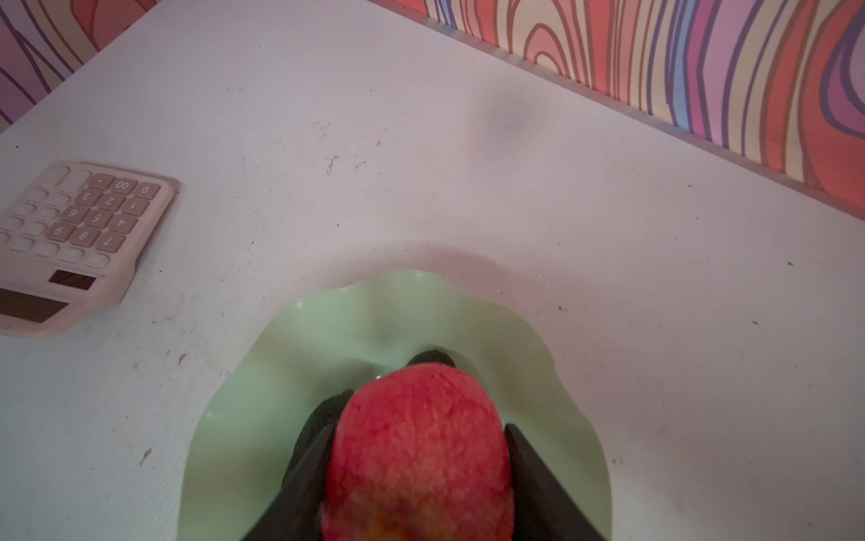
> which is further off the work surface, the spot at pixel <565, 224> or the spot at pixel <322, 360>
The spot at pixel <322, 360>
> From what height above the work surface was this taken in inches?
9.9 inches
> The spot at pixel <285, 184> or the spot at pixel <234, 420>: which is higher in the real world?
The spot at pixel <234, 420>
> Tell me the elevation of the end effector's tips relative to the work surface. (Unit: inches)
5.8 inches
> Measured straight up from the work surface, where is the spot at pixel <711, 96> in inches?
0.7 inches
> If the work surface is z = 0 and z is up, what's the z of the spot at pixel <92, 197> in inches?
0.7 inches
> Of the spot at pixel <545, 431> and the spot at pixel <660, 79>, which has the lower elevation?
The spot at pixel <660, 79>
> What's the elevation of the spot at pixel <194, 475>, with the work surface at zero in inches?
2.3 inches
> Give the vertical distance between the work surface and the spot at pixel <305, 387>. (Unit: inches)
1.0 inches
